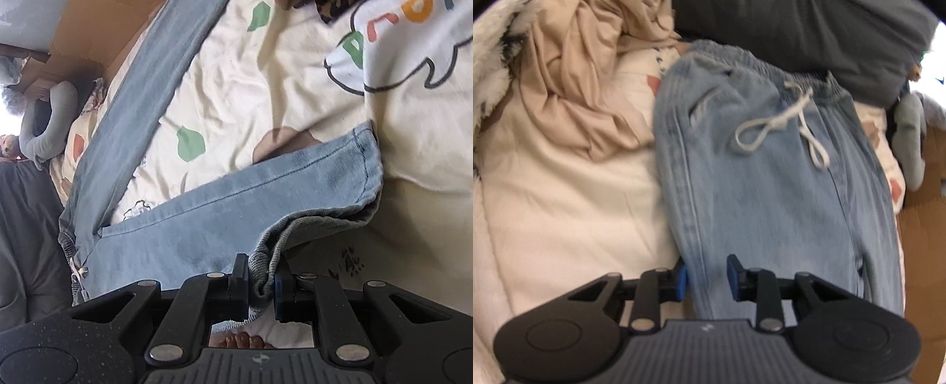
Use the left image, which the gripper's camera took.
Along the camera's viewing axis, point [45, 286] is 847 mm out.
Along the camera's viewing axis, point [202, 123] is 411 mm out.
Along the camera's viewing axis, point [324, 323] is 67 mm out.
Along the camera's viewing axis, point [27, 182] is 906 mm out.
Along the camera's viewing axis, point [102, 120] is 727 mm out.
